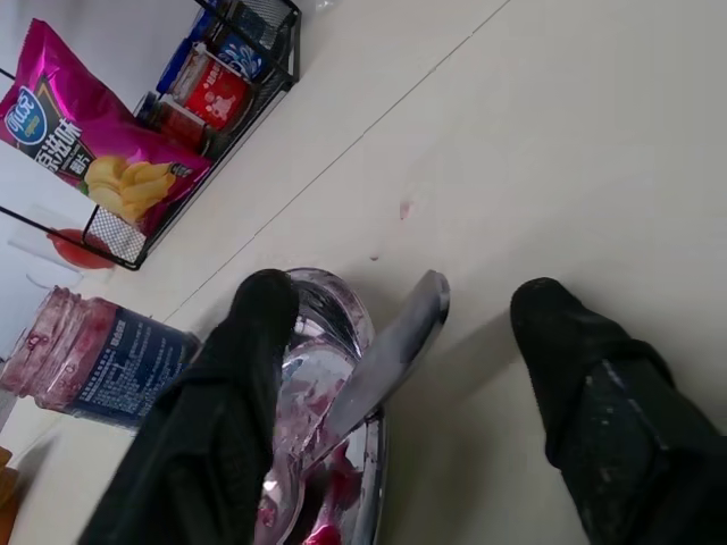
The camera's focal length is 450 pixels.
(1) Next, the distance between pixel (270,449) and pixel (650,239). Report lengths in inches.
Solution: About 3.5 inches.
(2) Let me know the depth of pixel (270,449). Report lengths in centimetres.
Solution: About 8.3 centimetres.
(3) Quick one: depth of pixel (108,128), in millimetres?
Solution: About 434 millimetres.
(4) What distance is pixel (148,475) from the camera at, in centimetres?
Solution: About 6.0 centimetres.
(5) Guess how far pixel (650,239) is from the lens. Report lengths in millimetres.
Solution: About 93 millimetres.
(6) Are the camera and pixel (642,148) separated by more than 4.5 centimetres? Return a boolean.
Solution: True
